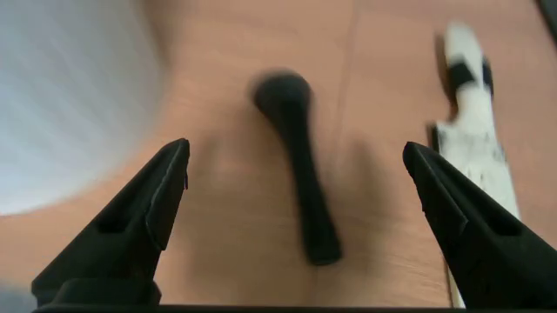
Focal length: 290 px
Tell me how far it is between the spot at pixel x=165, y=91 and the spot at pixel x=489, y=124.
(1) 2.4 in (2) 5.9 in (3) 9.3 in (4) 3.8 in
3
Tell me how far it is between the spot at pixel x=338, y=293 and the spot at pixel x=484, y=211.
(1) 4.1 in (2) 6.5 in
1
Tell me how far it is between the spot at pixel x=238, y=104 and the spot at pixel x=237, y=209.
(1) 3.1 in (2) 4.7 in (3) 11.4 in (4) 7.4 in
1
From the camera, how far is the spot at pixel x=479, y=60?
(1) 16.6 in (2) 4.6 in (3) 8.7 in
3
Hey, which is nearer the camera, the spot at pixel x=338, y=293 or the spot at pixel x=489, y=124?
(1) the spot at pixel x=489, y=124 (2) the spot at pixel x=338, y=293
2
hey which is further back, the spot at pixel x=238, y=104 or the spot at pixel x=484, y=211
(1) the spot at pixel x=484, y=211 (2) the spot at pixel x=238, y=104
2
How much distance separates the camera from the spot at pixel x=165, y=91?
(1) 3.0 in (2) 8.5 in (3) 5.1 in
2
how far away is the spot at pixel x=237, y=209 from the camera in this shot
(1) 31.2 in (2) 15.1 in (3) 7.3 in
3
